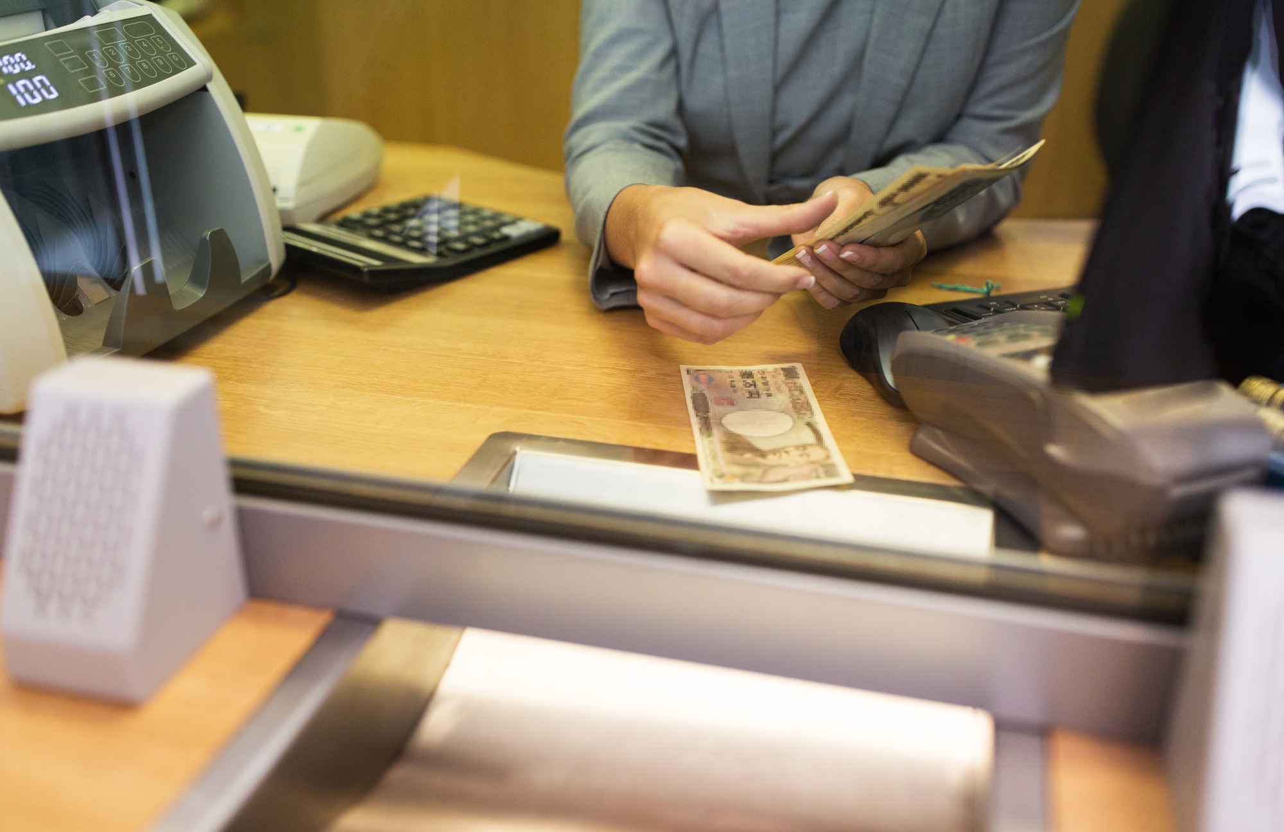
Operator: Of pixel (1153,524) and the yen banknote at pixel (760,429), which sits deeper in the scene?
Robot: the yen banknote at pixel (760,429)
Operator: What is the depth value of pixel (485,97)?
Robot: approx. 76.9 centimetres
Operator: Compare the depth of the black calculator at pixel (416,242) and the card reader terminal at pixel (1073,439). Which is farther?
Robot: the black calculator
Operator: So is the white document tray at pixel (742,511) further from the camera than 77 centimetres, would you say?
Robot: no
